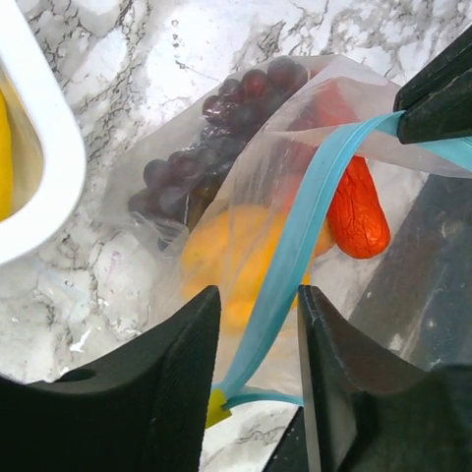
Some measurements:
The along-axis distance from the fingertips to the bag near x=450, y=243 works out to 196 millimeters.
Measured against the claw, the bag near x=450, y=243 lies right.
